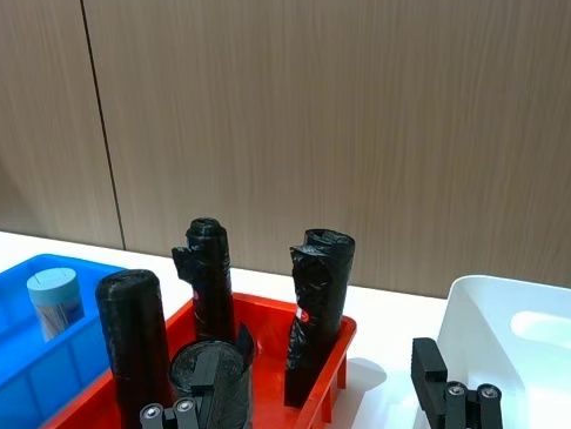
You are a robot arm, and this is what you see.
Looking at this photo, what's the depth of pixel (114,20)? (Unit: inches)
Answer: It's roughly 24.8 inches from the lens.
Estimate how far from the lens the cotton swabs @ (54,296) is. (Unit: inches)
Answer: Somewhere near 19.7 inches.
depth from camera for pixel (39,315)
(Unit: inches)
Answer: Somewhere near 20.2 inches.
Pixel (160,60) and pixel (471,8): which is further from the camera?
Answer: That would be pixel (160,60).
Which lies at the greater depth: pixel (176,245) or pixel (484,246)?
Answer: Pixel (176,245).
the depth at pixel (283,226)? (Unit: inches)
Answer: It's roughly 25.8 inches from the lens.
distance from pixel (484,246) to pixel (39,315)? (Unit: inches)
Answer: I get 20.7 inches.
